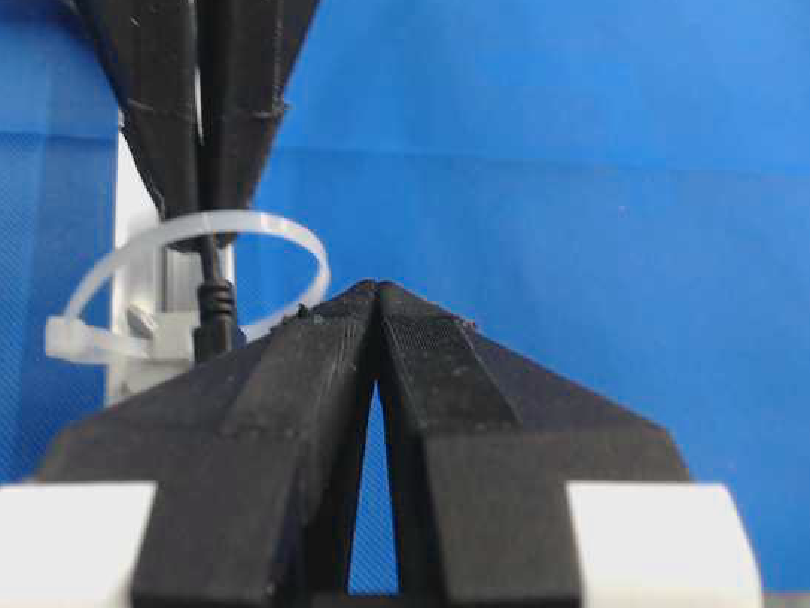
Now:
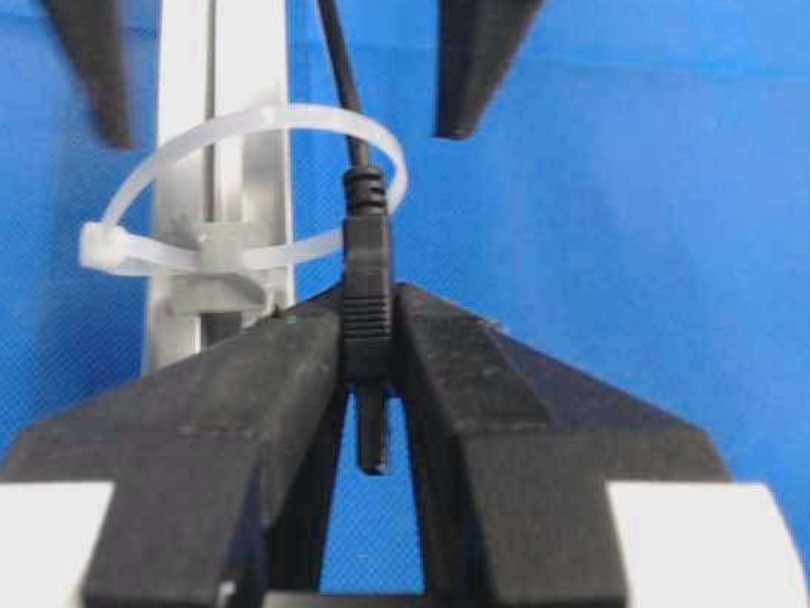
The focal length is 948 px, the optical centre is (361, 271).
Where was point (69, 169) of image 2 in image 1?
[36, 269]
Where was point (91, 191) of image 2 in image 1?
[54, 289]
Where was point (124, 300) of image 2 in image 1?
[86, 386]
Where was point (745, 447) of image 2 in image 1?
hidden
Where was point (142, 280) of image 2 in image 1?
[101, 368]
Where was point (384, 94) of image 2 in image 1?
[321, 193]
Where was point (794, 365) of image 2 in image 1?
[693, 425]
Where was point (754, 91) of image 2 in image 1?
[654, 180]
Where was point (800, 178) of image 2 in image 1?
[696, 256]
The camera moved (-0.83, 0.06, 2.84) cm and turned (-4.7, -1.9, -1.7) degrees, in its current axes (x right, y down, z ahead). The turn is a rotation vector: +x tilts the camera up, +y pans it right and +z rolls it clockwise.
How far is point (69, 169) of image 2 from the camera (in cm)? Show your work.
Match in image 1: (36, 269)
Lens distortion: small
With the camera's turn undone = (36, 269) rotated by (4.7, 1.9, 1.7) degrees = (71, 182)
Parallax in y = 182 − 169 = 13 px
Pixels from centre = 182 − 271 = -89 px
Depth = (focal length × move down − pixels from centre × move ahead) / parallax = (948 × 0.06 − (-89) × 2.84) / 13 = (56.88 − (-252.76)) / 13 = 309.64 / 13 = 23.8 cm
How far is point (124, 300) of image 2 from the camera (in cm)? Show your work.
Match in image 1: (86, 386)
Lens distortion: small
With the camera's turn undone = (86, 386) rotated by (4.7, 1.9, 1.7) degrees = (119, 299)
Parallax in x = 119 − 124 = -5 px, too small to triangulate
Depth ≈ 21.9 cm
